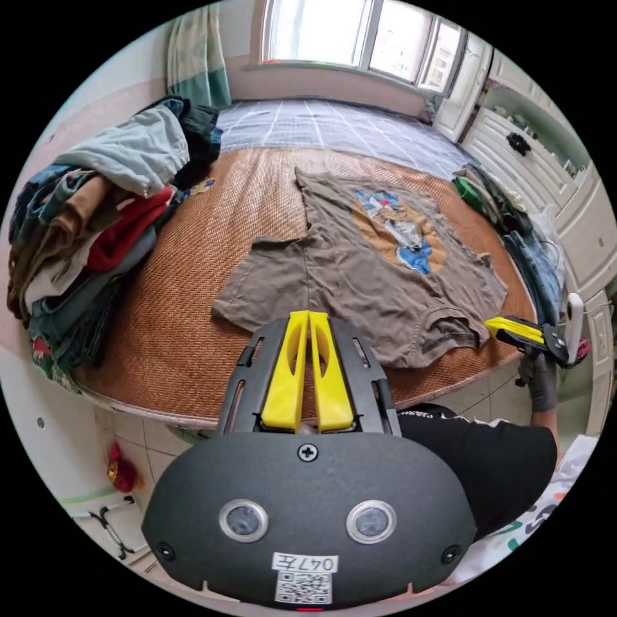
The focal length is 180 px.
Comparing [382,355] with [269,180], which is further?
[269,180]

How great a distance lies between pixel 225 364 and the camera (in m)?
0.647

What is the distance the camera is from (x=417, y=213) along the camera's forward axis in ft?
3.767

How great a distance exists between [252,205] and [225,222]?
0.212 metres

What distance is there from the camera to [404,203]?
117.3cm

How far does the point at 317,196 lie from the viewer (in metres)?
1.052

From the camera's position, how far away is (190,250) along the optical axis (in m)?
0.793

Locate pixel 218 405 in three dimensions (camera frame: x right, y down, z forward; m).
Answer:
(-0.357, 0.355, 0.599)

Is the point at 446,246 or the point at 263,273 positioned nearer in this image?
the point at 263,273

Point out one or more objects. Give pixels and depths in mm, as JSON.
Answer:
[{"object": "woven rattan mat", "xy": [193, 270], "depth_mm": 754}, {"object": "brown t-shirt", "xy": [347, 283], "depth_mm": 820}]

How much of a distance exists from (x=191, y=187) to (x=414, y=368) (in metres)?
1.899

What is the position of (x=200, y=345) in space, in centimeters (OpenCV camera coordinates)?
(-44.9, 12.6, 64.9)

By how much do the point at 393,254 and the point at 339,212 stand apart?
0.419 metres

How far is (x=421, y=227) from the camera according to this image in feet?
3.527

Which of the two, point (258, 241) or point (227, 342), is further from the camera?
point (258, 241)

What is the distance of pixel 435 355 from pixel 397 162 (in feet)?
7.136

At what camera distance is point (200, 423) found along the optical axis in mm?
573

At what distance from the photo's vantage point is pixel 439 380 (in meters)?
0.740
